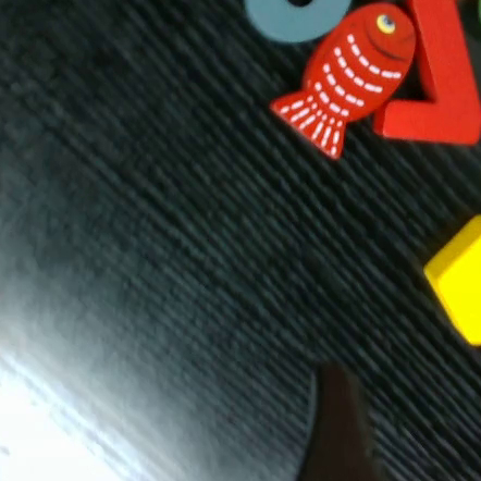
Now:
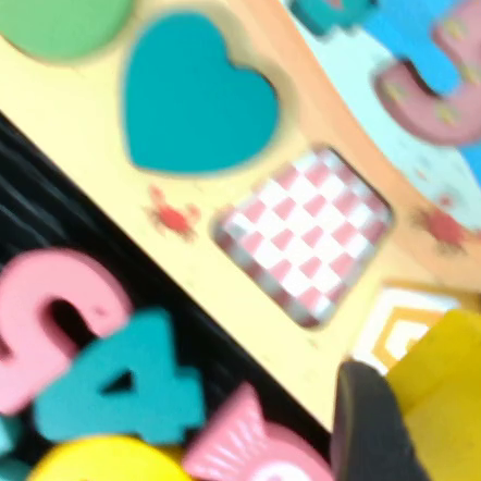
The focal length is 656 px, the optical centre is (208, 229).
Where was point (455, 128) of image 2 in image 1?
out of view
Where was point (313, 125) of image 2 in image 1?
out of view
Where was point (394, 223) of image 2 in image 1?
out of view
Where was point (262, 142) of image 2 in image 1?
out of view
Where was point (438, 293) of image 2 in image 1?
out of view
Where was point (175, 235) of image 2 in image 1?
out of view
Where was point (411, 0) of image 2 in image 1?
out of view
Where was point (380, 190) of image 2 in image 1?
out of view
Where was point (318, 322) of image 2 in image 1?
out of view
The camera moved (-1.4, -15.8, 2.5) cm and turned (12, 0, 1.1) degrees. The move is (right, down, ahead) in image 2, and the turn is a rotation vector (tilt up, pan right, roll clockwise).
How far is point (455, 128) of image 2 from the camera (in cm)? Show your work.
Same point in image 1: out of view, so can't triangulate
Estimated depth ≈ 15.2 cm
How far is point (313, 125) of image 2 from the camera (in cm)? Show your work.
Same point in image 1: out of view, so can't triangulate
Estimated depth ≈ 15.2 cm
